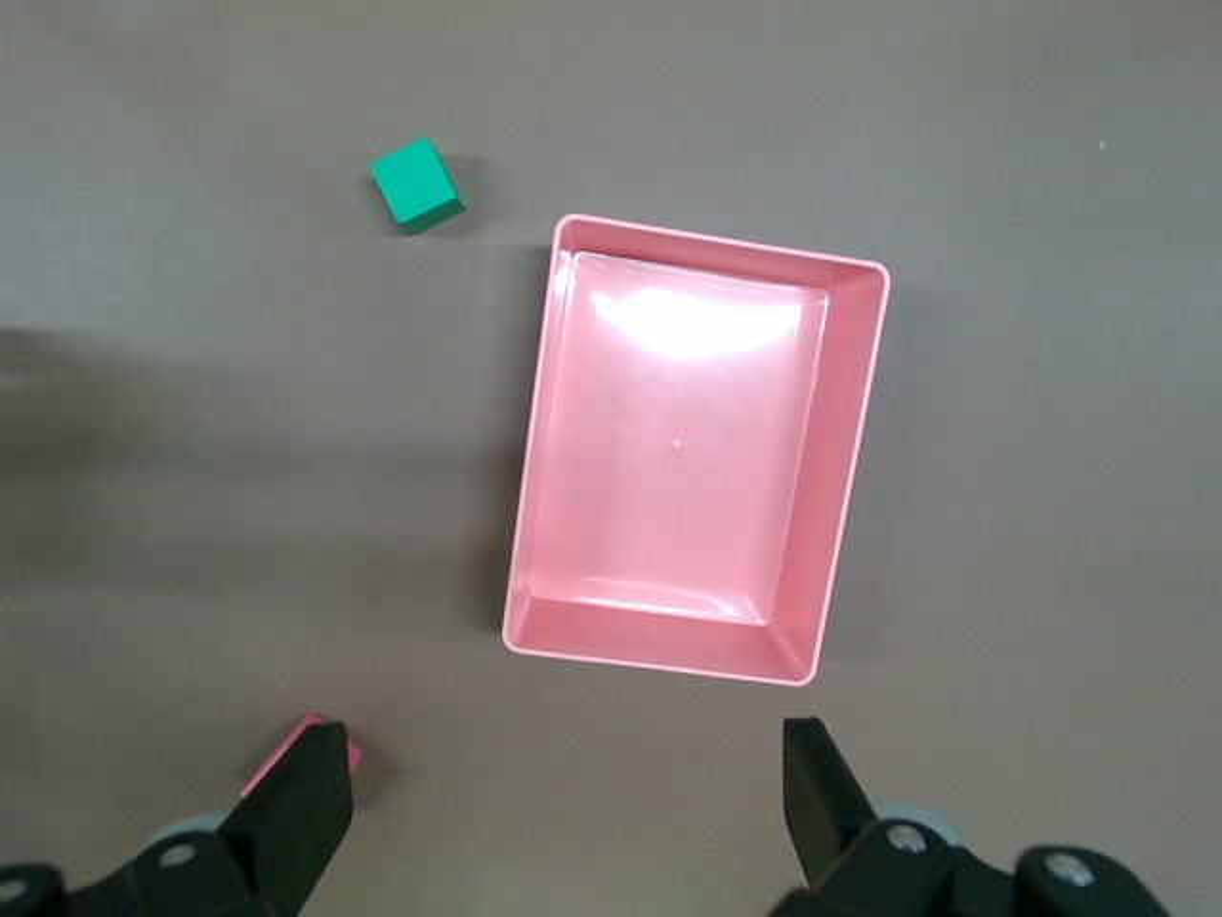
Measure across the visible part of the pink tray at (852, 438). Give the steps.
Real size ≈ 33.1 cm
Edge pixels: (667, 669), (724, 239)
Apparent size = √((724 - 667)² + (669 - 239)²) = 434 px
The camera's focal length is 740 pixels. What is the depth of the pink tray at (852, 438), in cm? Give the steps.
Depth = focal length × real size / apparent size = 740 × 33.1 / 434 = 56.4 cm
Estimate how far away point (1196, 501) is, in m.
0.669
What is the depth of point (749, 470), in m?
0.649
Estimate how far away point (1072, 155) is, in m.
0.619
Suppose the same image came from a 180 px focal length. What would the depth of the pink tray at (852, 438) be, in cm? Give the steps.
Depth = focal length × real size / apparent size = 180 × 33.1 / 434 = 13.7 cm
